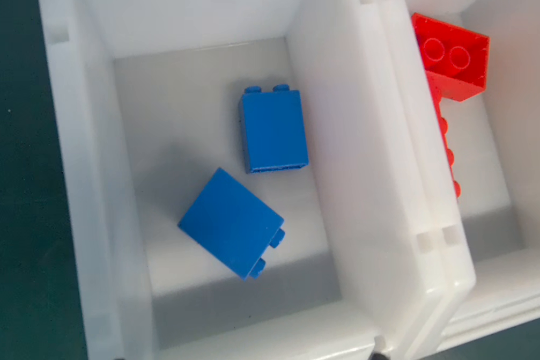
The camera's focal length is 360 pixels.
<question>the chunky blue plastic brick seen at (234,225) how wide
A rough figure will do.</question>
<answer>The chunky blue plastic brick seen at (234,225) has a width of 4 centimetres.</answer>
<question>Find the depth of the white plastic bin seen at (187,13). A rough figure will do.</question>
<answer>The white plastic bin seen at (187,13) appears at a camera distance of 17 centimetres.</answer>
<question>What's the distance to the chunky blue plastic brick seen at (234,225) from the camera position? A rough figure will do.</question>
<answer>The scene depth at the chunky blue plastic brick seen at (234,225) is 16 centimetres.</answer>
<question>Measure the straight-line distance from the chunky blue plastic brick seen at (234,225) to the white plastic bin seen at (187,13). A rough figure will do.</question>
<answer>Measured point to point, the chunky blue plastic brick seen at (234,225) and the white plastic bin seen at (187,13) are 9 centimetres apart.</answer>
